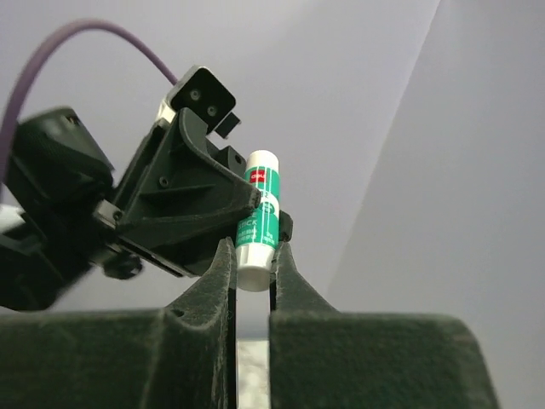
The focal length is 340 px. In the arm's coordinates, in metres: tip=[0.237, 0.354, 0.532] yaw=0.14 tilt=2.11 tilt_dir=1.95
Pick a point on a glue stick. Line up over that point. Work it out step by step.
Glue stick: pixel (258, 230)
Spot straight below the gripper: (262, 250)
Gap right in the image ≈ -0.006 m
Gap up in the image ≈ -0.003 m
Image right, in the arm's axes = (cos(yaw), sin(yaw)) = (cos(0.14), sin(0.14)) = (0.990, 0.140)
Image up, in the arm's axes = (-sin(yaw), cos(yaw)) = (-0.140, 0.990)
Move = gap right × image right + gap up × image up = -0.006 × (0.990, 0.140) + (-0.003) × (-0.140, 0.990) = (-0.006, -0.004) m
Target = tip + move = (0.237, 0.354) + (-0.006, -0.004) = (0.231, 0.350) m
Length of the move = √((-0.006)² + (-0.004)²) = 0.007 m
Already lined up (within 0.02 m)? 0.007 < 0.02, so yes
